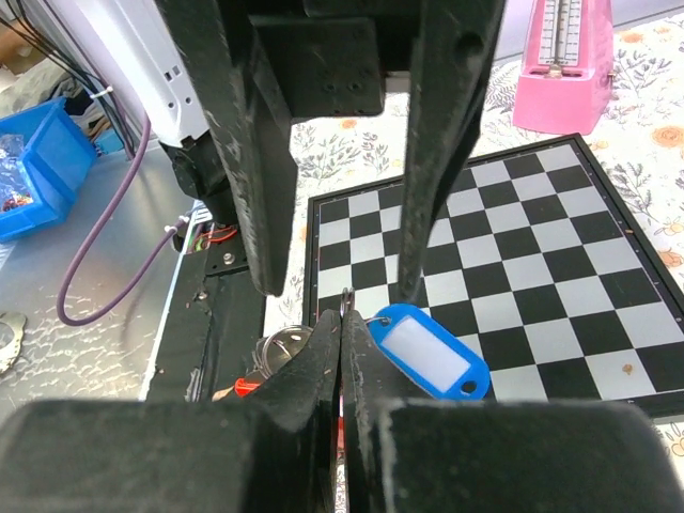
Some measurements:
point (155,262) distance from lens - 60.8 cm.
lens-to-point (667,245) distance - 40.9 cm.
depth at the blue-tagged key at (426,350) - 15.9 cm.
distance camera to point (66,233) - 72.6 cm.
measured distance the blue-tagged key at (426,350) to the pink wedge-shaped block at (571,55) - 47.2 cm.
